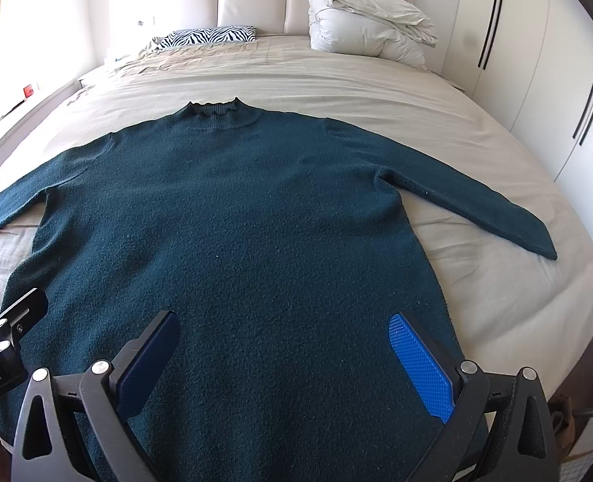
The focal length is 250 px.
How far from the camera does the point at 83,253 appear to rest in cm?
21.0

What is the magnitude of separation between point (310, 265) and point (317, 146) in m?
0.213

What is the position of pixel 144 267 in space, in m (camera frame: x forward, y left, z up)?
(0.218, 0.151, -0.027)

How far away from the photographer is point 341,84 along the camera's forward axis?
0.599 m

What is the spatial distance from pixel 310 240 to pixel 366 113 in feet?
1.234

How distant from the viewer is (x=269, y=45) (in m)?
1.017

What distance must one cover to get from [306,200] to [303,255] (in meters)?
0.077

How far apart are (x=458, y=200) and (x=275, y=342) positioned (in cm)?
34.2

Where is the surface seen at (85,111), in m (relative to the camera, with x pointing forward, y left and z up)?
(0.454, 0.593, 0.371)

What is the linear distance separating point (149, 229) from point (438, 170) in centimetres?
45.0

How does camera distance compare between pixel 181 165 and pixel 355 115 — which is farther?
pixel 355 115

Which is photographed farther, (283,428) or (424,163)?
(424,163)

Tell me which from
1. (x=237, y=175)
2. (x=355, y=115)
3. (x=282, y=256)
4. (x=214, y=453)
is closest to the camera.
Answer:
(x=214, y=453)

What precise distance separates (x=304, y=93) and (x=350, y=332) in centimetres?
53.0

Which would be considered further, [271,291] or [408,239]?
[408,239]

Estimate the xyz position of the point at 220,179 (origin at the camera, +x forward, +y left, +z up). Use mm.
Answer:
(304, 96, 78)

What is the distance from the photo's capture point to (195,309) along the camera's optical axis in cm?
20.0

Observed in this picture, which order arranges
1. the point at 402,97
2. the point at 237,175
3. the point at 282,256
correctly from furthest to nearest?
the point at 402,97 > the point at 237,175 > the point at 282,256

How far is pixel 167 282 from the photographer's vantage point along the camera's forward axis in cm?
21.1

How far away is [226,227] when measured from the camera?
0.258 meters

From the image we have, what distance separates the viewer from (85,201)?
25.5cm

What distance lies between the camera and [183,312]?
19.6cm

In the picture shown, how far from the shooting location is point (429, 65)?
4.899 ft
